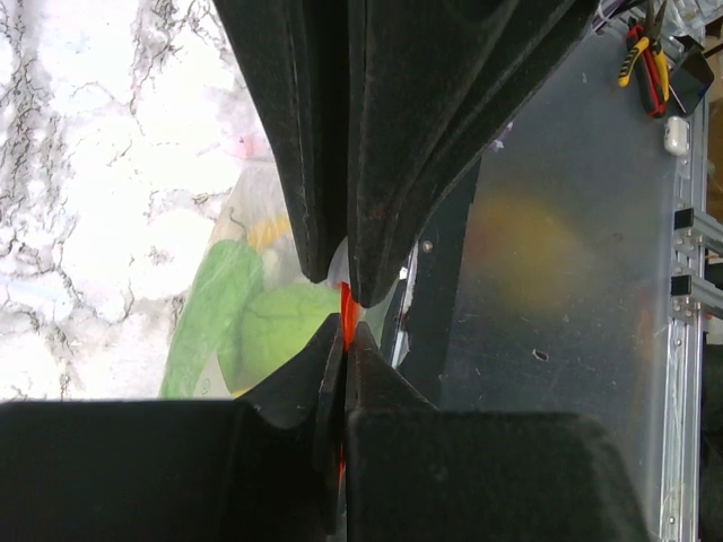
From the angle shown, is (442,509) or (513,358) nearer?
(442,509)

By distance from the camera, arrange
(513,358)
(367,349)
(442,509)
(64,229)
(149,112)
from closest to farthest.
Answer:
1. (442,509)
2. (367,349)
3. (64,229)
4. (149,112)
5. (513,358)

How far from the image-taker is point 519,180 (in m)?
0.551

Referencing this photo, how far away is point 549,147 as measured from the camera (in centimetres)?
58.4

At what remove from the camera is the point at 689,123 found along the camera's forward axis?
2.414 ft

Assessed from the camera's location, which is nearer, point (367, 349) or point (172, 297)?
point (367, 349)

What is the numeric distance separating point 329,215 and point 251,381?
15.4cm

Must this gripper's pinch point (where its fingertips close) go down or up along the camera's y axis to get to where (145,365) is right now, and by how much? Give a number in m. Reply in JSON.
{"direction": "down", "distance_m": 0.051}

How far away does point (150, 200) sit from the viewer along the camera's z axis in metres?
0.363

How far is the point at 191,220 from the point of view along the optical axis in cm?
37.5

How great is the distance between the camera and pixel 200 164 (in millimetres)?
385

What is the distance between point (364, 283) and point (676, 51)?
3.010 ft

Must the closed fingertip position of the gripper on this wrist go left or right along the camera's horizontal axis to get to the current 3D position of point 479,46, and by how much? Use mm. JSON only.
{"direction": "right", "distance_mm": 19}

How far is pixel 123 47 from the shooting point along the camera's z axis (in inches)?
14.55

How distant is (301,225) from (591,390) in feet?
1.888

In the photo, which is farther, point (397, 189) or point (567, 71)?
point (567, 71)

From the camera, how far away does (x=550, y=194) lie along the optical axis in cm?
57.3

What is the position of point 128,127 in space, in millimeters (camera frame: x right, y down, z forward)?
(-196, -124, 363)

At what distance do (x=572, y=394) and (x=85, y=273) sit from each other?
21.04 inches

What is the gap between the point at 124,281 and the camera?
0.347 metres

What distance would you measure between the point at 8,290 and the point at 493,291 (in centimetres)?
44.8

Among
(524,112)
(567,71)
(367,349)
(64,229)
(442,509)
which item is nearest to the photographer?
(442,509)

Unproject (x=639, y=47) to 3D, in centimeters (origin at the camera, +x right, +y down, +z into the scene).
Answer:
(42.1, -34.9, 66.8)

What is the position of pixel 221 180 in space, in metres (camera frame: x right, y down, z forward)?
(-0.126, -0.085, 0.391)

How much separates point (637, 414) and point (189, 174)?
2.051 ft

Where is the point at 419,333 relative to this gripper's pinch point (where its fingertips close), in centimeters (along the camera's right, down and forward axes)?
(6.3, 4.0, 30.8)

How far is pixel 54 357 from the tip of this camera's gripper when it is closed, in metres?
0.281
